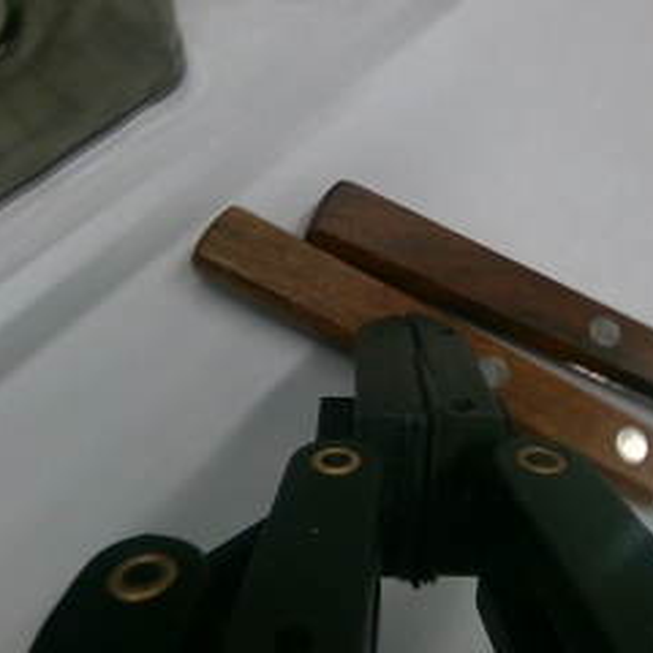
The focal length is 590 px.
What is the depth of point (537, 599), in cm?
5.8
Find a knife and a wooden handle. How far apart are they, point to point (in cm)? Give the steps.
Knife: pixel (273, 268), depth ~ 11.3 cm
Wooden handle: pixel (376, 235), depth ~ 11.7 cm
Difference in the image plane ~ 2.1 cm
Depth difference = 11.7 - 11.3 = 0.4 cm
Distance = sqrt(difference in the image plane**2 + depth difference**2) = sqrt(2.1**2 + 0.4**2) = 2.1 cm
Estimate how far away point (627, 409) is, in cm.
11.5
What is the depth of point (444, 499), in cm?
7.5
